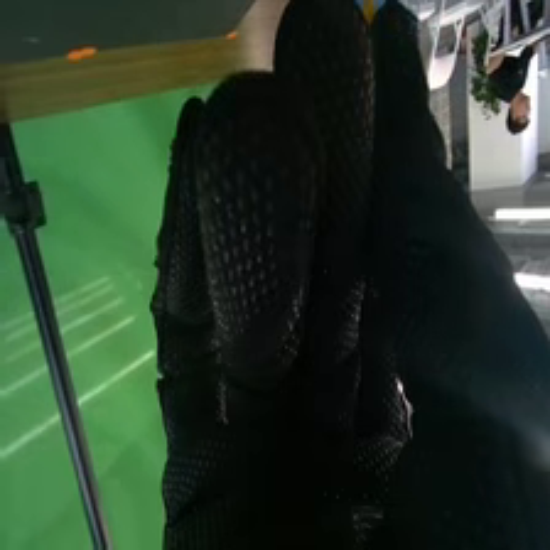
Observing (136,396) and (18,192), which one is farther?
(136,396)

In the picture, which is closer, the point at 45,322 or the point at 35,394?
the point at 45,322

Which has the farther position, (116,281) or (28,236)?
(116,281)

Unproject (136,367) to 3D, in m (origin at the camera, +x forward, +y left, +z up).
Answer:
(1.147, 0.588, -0.220)

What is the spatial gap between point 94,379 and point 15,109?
0.932 m

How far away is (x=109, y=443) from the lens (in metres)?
1.112

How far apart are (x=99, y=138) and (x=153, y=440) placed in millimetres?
722

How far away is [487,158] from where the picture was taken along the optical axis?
3.352 meters

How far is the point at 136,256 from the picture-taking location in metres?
1.129

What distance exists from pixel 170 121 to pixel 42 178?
455mm

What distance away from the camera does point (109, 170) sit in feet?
3.490

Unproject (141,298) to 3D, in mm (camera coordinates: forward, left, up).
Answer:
(1146, 566, -59)

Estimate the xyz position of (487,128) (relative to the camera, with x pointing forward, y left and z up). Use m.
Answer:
(3.339, -2.545, 0.986)

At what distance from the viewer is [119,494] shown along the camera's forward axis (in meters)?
1.140

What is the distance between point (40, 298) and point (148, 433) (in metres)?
0.955

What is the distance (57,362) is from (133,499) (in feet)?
3.285

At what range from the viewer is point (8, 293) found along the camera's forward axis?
3.078ft

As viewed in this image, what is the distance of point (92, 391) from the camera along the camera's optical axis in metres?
1.071

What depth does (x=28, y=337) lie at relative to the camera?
0.971m

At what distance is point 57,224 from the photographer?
993 mm

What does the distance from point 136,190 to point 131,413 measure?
0.520 m
